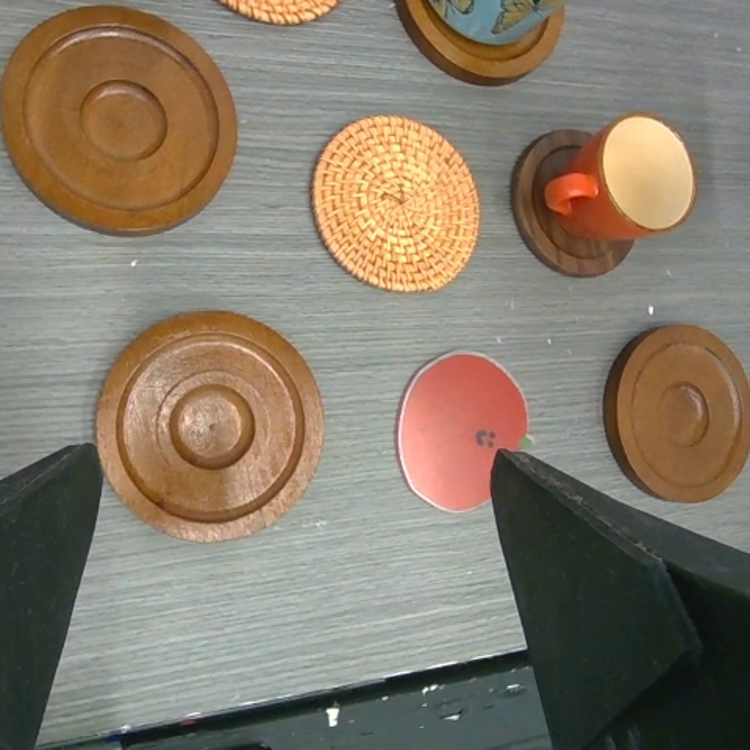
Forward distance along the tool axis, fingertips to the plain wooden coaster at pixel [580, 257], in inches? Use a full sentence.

In the gripper's forward direction, the gap from the tips to the plain wooden coaster at pixel [580, 257] measures 9.0 inches.

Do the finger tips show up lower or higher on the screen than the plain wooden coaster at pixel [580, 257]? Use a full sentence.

The finger tips are lower in the photo.

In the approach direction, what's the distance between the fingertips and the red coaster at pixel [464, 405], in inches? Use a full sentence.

Only counting the approach direction, the red coaster at pixel [464, 405] is forward of the fingertip plane by 5.7 inches.

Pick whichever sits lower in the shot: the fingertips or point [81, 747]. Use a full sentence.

Point [81, 747] is lower in the shot.

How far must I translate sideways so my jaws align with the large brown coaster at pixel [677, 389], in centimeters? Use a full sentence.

Relative to the jaws, the side-to-side position of the large brown coaster at pixel [677, 389] is 23.1 centimeters to the right.

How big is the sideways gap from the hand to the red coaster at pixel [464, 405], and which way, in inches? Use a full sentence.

Compared with the fingertips, the red coaster at pixel [464, 405] sits off to the side by 3.6 inches to the right.

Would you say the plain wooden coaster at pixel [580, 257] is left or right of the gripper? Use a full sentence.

Horizontally, the plain wooden coaster at pixel [580, 257] is offset from the gripper to the right.

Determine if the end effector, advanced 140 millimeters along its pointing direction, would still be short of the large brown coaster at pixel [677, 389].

Yes

